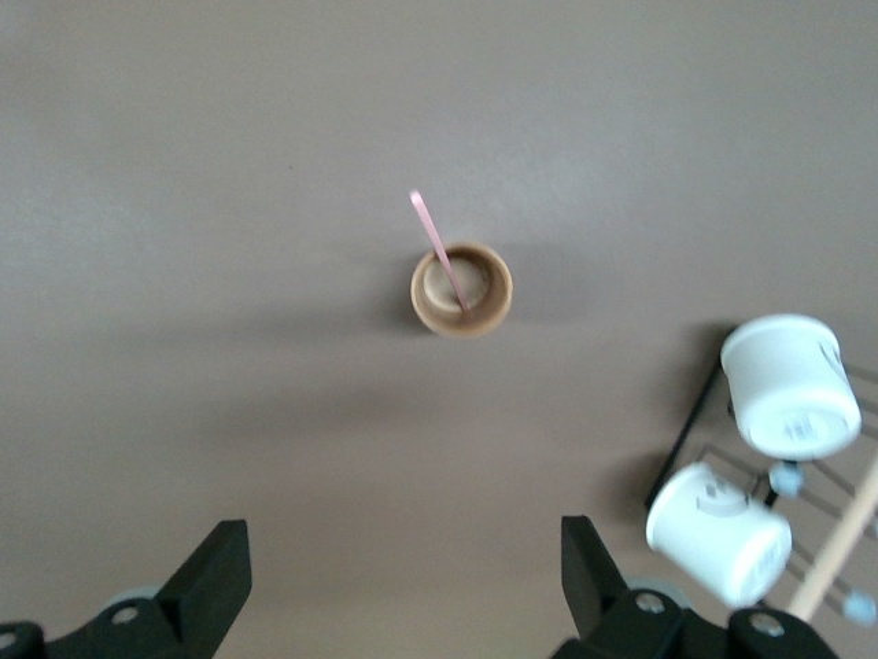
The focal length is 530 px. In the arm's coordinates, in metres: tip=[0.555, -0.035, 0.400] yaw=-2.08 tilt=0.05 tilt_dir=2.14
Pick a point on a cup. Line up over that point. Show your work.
Cup: at (705, 525)
Going straight down, the gripper lands at: (436, 328)
Gap right in the image ≈ 0.237 m
Gap up in the image ≈ -0.158 m
Image right, in the arm's axes = (cos(yaw), sin(yaw)) = (cos(-2.08), sin(-2.08)) = (-0.487, -0.873)
Image up, in the arm's axes = (-sin(yaw), cos(yaw)) = (0.873, -0.487)
Move = gap right * image right + gap up * image up = 0.237 * (-0.487, -0.873) + (-0.158) * (0.873, -0.487) = (-0.253, -0.130) m
Goal = tip + move = (0.555, -0.035) + (-0.253, -0.130) = (0.302, -0.165) m
Distance to move = sqrt((-0.253)^2 + (-0.130)^2) = 0.284 m
Lined up before the move (within 0.02 m)? 0.284 >= 0.02, so no
